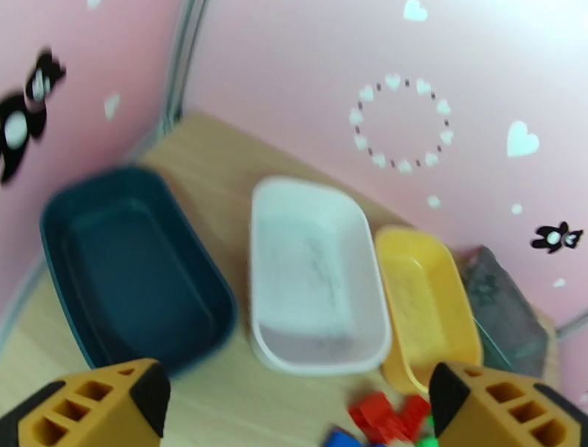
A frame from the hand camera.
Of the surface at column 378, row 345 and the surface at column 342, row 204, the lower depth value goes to the surface at column 378, row 345.
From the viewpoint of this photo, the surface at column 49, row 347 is 23.2 centimeters away.
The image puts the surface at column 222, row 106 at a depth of 52.0 centimeters.
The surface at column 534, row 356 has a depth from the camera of 41.7 centimeters.
